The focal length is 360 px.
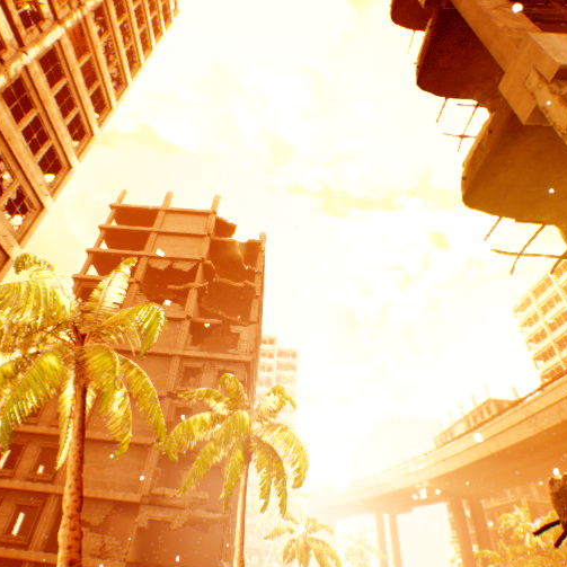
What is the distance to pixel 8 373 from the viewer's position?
870 centimetres

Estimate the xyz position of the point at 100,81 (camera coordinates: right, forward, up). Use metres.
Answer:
(-10.22, 19.40, 11.17)

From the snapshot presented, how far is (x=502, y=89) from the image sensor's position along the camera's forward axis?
3.55 metres

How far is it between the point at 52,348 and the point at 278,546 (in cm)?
5700

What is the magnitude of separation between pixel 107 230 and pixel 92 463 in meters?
20.9

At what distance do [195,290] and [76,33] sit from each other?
1800cm

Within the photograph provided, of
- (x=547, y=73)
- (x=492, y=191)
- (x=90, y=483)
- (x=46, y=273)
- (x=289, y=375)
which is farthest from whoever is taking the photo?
(x=289, y=375)

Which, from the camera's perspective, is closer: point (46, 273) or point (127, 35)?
point (46, 273)

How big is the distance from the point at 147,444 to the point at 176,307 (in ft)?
34.6

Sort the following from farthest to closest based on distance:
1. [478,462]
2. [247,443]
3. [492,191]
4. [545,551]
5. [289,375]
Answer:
[289,375]
[478,462]
[545,551]
[247,443]
[492,191]

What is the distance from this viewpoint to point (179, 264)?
31.3 m

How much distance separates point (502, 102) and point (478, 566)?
71.2m

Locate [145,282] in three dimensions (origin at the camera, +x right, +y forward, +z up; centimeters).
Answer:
(-1258, 3167, 7)

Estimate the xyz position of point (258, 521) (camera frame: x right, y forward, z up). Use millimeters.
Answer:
(-3541, 47237, -31599)

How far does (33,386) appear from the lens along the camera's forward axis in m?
7.89

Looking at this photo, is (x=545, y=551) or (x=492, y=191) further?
(x=545, y=551)

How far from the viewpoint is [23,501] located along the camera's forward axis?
19347 millimetres

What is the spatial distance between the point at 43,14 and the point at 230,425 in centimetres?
1845

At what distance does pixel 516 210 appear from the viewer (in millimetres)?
4245

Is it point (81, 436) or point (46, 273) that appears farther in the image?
point (46, 273)

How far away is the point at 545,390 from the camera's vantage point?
34983mm

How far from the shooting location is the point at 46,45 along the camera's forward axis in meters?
14.5

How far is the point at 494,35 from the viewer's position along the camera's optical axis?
3.77 metres
